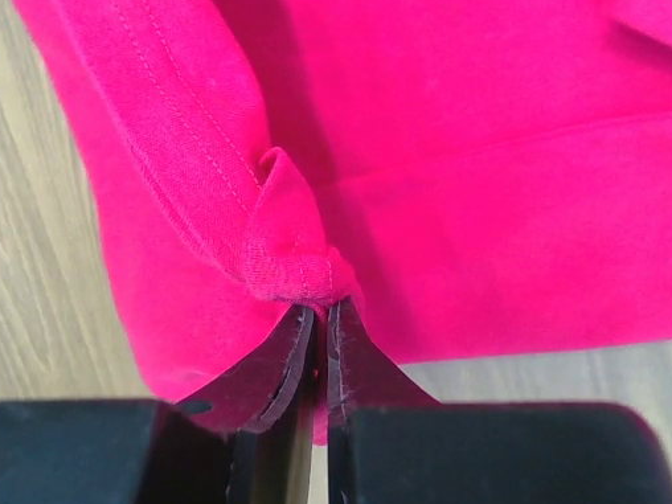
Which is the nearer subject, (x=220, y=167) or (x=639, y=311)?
(x=220, y=167)

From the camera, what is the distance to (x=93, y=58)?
0.433 ft

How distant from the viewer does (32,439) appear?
0.03 meters

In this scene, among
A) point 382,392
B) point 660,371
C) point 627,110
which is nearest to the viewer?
point 382,392

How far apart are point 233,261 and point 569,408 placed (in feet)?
0.35

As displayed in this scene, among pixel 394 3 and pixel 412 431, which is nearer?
pixel 412 431

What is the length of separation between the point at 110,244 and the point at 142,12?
10.8 centimetres

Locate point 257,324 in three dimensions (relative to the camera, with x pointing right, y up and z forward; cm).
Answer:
(-2.7, -2.5, 18.0)

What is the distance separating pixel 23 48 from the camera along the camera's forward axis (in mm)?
245

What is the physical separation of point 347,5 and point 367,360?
0.14 meters

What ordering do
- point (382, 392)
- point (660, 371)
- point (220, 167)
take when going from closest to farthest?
point (382, 392)
point (220, 167)
point (660, 371)

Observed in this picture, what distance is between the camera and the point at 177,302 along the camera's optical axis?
0.20 meters

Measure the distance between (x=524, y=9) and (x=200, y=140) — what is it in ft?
0.39

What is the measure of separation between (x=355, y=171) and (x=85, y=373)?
0.618 feet

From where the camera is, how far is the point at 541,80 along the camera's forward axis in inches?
6.98

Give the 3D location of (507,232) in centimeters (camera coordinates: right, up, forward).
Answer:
(6.4, 0.7, 19.4)

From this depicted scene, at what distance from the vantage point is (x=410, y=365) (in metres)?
0.22

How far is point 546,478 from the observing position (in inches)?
1.21

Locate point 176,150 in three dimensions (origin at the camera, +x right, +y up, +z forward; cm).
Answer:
(-4.0, 2.5, 13.0)

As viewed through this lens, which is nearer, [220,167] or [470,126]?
[220,167]

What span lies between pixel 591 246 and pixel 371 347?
4.79 inches

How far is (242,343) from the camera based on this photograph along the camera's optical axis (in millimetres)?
182

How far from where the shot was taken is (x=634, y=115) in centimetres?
17.2
